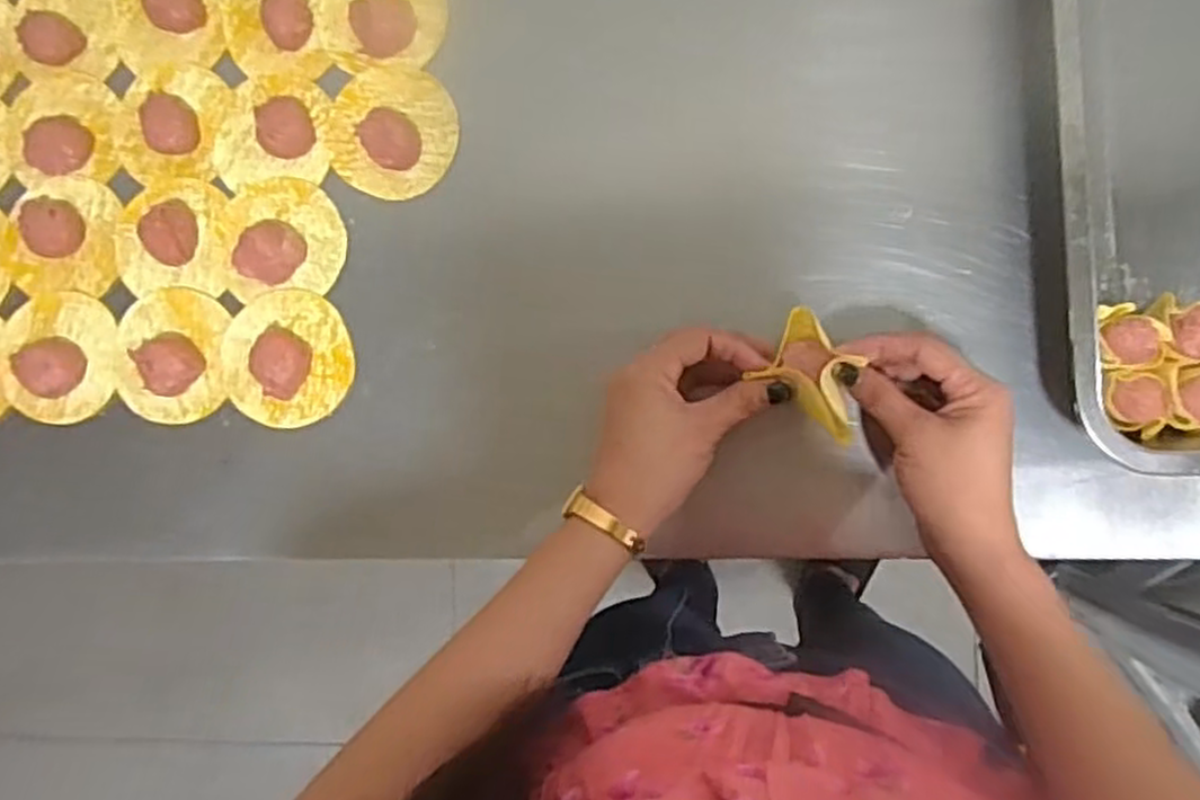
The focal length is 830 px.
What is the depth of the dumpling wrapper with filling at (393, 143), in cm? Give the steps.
Opposite edges: (326, 134), (459, 134)
Actual size ≈ 8.3 cm
Apparent size = 459 − 326 = 133 px
Depth = focal length × actual size ÷ apparent size = 830 × 8.3 ÷ 133 = 51.8 cm
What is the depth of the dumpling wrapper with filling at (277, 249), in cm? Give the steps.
Opposite edges: (221, 238), (347, 238)
Actual size ≈ 7.8 cm
Apparent size = 347 − 221 = 126 px
Depth = focal length × actual size ÷ apparent size = 830 × 7.8 ÷ 126 = 51.4 cm
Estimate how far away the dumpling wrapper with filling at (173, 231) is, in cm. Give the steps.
Opposite edges: (176, 179), (176, 287)
Actual size ≈ 6.8 cm
Apparent size = 287 − 179 = 108 px
Depth = focal length × actual size ÷ apparent size = 830 × 6.8 ÷ 108 = 52.3 cm
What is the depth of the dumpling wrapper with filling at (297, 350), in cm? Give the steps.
Opposite edges: (289, 288), (289, 430)
Actual size ≈ 8.7 cm
Apparent size = 430 − 288 = 142 px
Depth = focal length × actual size ÷ apparent size = 830 × 8.7 ÷ 142 = 50.9 cm
